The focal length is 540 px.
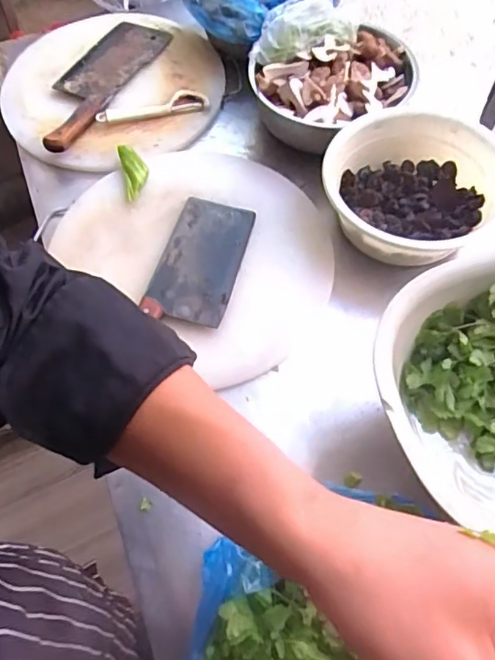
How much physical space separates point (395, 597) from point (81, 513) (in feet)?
4.31

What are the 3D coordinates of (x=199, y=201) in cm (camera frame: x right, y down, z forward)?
(-6.8, -17.7, 73.3)

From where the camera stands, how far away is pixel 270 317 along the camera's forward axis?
673mm

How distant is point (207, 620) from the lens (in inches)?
18.09

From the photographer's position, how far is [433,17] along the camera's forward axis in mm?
993

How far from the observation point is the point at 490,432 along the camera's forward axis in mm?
513

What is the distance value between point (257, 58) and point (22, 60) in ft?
1.32

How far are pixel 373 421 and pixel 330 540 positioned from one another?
39.7cm

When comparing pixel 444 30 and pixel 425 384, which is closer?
pixel 425 384

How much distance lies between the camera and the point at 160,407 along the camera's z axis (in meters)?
0.29

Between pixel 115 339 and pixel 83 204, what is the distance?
49.7 centimetres

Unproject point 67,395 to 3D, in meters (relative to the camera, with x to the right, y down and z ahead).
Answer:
(-0.103, 0.037, 0.296)

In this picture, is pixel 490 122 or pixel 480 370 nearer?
pixel 480 370

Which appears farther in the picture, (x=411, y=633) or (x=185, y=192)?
(x=185, y=192)

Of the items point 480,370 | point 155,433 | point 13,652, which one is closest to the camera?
point 155,433

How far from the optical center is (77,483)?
143.0cm

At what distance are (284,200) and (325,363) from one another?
238 mm

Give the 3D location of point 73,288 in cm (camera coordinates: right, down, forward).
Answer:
(-10.8, -2.6, 32.1)

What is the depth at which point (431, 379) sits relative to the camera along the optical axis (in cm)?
53.4

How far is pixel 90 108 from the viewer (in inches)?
31.18

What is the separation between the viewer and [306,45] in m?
0.79

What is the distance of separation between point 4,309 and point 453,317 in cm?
41.1

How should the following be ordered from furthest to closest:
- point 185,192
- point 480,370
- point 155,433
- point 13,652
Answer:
point 185,192 > point 480,370 > point 13,652 > point 155,433
